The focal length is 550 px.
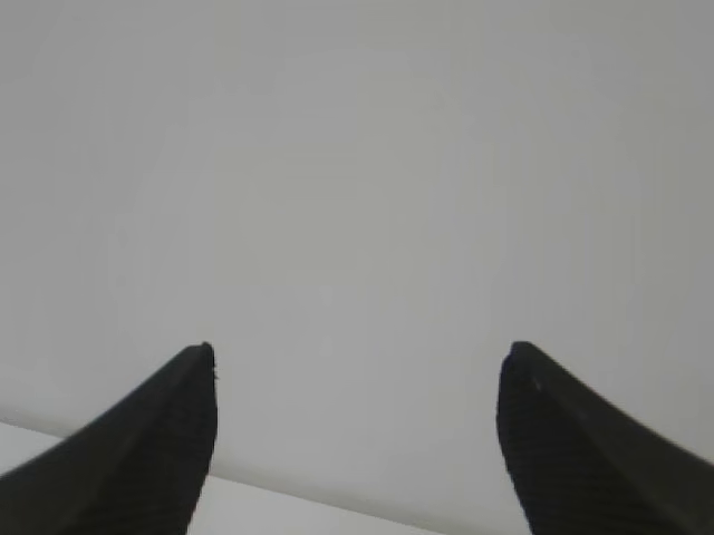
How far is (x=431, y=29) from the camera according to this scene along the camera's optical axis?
0.430m

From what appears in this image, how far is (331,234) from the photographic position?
0.490 m

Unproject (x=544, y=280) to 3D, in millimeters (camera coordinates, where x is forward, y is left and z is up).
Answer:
(481, -163, -29)

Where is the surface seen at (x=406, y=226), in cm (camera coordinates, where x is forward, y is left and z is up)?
(48.0, -4.1, 1.8)

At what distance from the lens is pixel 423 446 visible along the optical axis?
1.793ft

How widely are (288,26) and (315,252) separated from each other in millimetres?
191

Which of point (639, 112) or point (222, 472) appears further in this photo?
point (222, 472)

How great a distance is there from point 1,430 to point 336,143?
481 mm

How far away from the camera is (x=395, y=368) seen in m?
0.523

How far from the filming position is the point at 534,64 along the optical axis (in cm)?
42.7

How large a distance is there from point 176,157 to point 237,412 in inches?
10.40

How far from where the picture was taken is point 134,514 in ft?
0.273

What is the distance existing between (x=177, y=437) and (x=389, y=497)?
52.5 cm

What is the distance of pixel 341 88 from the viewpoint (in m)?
0.453

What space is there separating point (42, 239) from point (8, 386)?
18.6 cm

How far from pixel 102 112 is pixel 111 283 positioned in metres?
0.164

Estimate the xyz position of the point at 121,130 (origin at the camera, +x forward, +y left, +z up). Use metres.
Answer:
(0.491, 0.212, 0.104)

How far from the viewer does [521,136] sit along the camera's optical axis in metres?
0.446

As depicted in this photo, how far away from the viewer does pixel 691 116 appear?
41.9 centimetres
